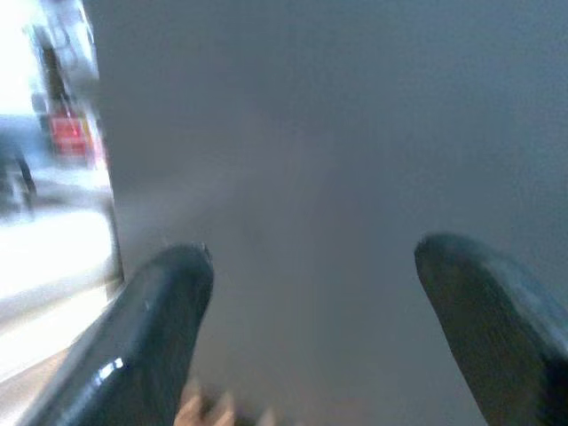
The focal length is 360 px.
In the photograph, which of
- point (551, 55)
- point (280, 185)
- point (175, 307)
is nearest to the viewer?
point (175, 307)

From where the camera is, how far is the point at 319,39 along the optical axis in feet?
0.779

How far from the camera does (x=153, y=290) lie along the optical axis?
68 mm

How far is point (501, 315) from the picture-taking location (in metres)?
0.065

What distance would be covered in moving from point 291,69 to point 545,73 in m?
0.150

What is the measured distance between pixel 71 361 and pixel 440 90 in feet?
0.733

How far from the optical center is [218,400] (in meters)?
0.385

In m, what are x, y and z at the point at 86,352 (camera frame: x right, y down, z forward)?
(-0.032, 0.022, 0.057)

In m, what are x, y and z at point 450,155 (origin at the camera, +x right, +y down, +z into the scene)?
(0.100, -0.037, 0.221)

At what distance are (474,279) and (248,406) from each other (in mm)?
356

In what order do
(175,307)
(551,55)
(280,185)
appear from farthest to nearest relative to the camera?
(280,185)
(551,55)
(175,307)

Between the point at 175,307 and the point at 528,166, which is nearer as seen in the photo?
the point at 175,307

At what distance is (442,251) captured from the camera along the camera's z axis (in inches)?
3.39

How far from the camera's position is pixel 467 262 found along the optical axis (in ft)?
0.250

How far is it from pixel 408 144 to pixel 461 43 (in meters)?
0.062

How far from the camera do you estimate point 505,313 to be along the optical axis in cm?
6.4

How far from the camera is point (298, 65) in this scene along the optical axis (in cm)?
24.9

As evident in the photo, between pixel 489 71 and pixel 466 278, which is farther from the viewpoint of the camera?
pixel 489 71

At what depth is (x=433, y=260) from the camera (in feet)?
0.293

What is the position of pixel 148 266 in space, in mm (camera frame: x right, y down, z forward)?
(-30, 11, 77)

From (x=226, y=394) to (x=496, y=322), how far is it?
37.0 centimetres

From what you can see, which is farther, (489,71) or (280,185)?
(280,185)
